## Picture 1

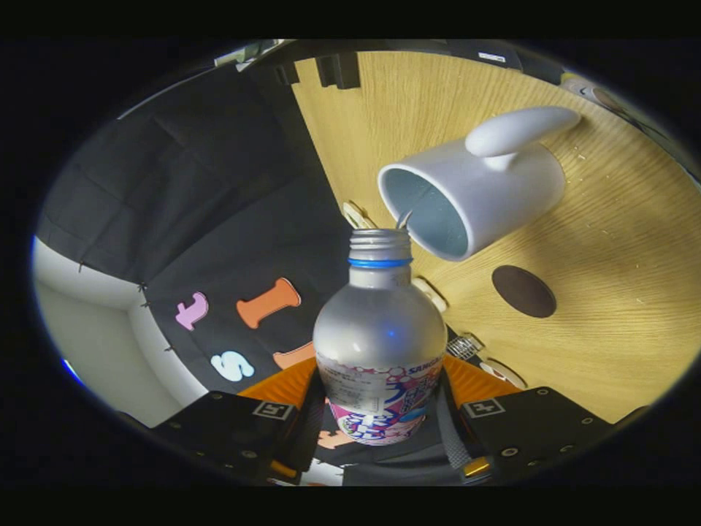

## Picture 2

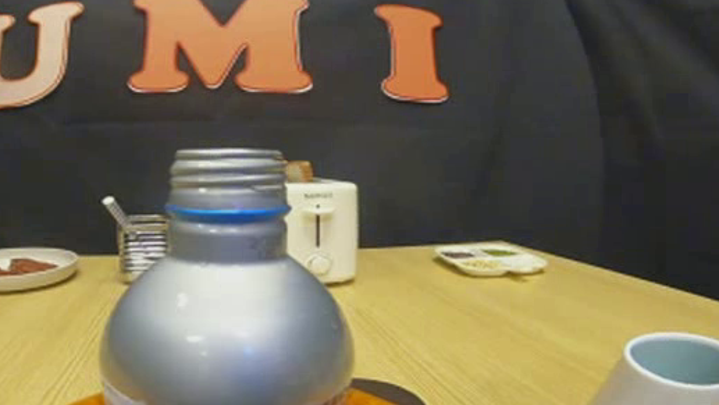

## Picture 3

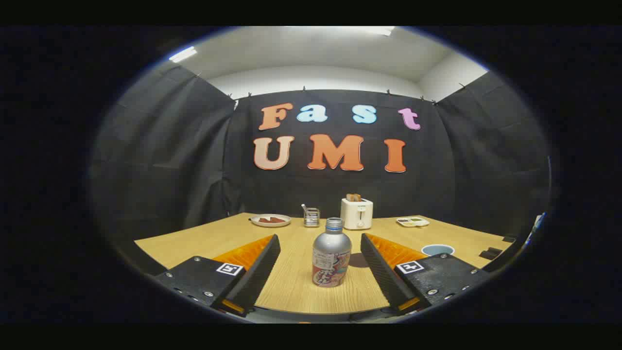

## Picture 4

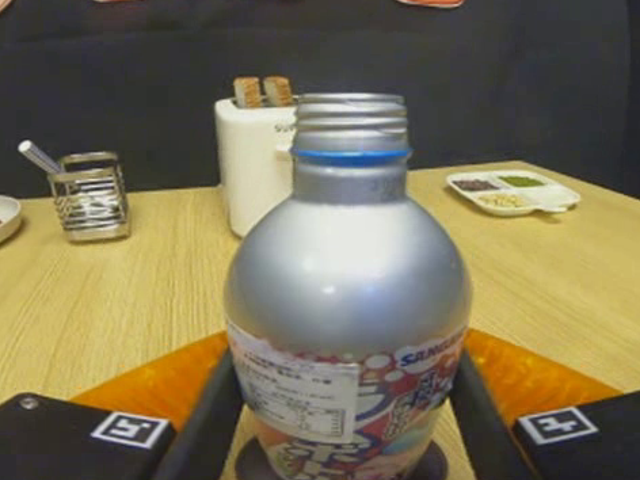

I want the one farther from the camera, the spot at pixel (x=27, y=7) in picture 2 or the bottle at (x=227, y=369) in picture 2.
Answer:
the spot at pixel (x=27, y=7) in picture 2
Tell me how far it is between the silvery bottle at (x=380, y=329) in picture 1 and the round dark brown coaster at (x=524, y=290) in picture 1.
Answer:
about 6.3 inches
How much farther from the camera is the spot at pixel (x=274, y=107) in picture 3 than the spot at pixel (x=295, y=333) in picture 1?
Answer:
9.0 inches
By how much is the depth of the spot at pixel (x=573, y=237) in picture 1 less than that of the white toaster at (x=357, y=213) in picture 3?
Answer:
21.0 inches
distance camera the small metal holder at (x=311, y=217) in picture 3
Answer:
about 27.1 inches
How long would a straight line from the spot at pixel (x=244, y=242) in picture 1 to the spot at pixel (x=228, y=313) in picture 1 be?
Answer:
about 11.4 inches
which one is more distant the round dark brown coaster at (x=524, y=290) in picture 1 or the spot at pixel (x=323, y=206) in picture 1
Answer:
the spot at pixel (x=323, y=206) in picture 1
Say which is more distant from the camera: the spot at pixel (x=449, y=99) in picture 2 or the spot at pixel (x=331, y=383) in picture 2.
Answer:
the spot at pixel (x=449, y=99) in picture 2
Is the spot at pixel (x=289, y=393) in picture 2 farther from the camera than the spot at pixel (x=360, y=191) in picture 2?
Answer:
nope
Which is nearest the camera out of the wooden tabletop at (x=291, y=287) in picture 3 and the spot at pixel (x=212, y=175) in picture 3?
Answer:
the wooden tabletop at (x=291, y=287) in picture 3
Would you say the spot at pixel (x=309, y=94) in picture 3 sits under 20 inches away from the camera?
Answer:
nope
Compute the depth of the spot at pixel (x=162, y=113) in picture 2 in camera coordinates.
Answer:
about 27.0 inches
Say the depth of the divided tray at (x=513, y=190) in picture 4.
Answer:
about 19.3 inches
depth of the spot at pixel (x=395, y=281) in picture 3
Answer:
about 2.5 inches
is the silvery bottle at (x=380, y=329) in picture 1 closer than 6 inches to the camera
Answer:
yep
